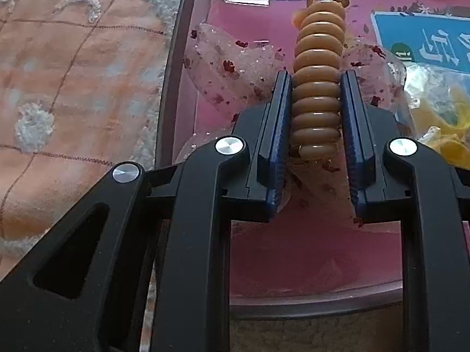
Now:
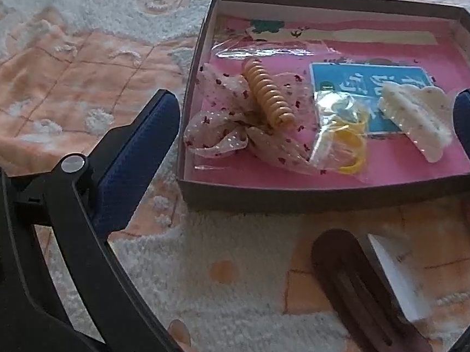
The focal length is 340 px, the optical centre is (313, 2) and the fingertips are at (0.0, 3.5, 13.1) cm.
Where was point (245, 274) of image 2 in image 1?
out of view
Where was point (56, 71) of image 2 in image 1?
out of view
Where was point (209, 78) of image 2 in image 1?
[209, 58]
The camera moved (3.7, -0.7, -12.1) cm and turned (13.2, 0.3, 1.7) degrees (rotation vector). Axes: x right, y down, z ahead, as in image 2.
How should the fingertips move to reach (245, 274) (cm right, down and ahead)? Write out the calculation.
Match in image 1: out of view, so can't triangulate
Depth ≈ 14.3 cm
Right of the camera ≈ -3.8 cm
Down from the camera ≈ 15.4 cm
From the fingertips = (right, down, depth) − fingertips = (-3.8, 15.4, 14.3) − (0.0, 3.5, 13.1) = (-3.8, 11.9, 1.2) cm
Between the fingers? no
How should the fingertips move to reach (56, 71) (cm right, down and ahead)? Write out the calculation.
Match in image 1: out of view, so can't triangulate
Depth ≈ 24.3 cm
Right of the camera ≈ -23.8 cm
Down from the camera ≈ 6.4 cm
From the fingertips = (right, down, depth) − fingertips = (-23.8, 6.4, 24.3) − (0.0, 3.5, 13.1) = (-23.8, 2.9, 11.2) cm
Between the fingers? no
